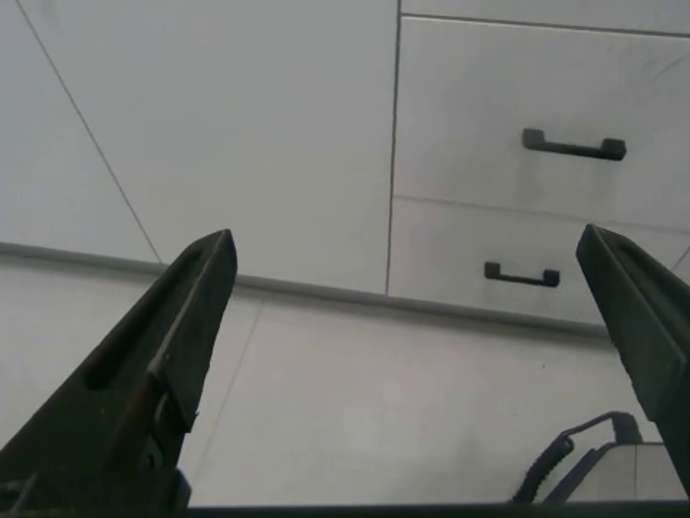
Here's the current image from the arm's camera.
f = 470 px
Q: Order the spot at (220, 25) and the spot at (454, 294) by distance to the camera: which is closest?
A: the spot at (220, 25)
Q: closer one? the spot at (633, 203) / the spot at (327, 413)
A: the spot at (633, 203)
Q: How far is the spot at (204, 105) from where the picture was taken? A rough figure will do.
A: 0.54 m
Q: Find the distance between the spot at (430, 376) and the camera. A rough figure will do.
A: 0.77 m
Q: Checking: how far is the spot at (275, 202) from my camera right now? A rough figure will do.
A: 0.64 m
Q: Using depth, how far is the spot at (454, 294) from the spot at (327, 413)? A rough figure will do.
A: 0.27 m
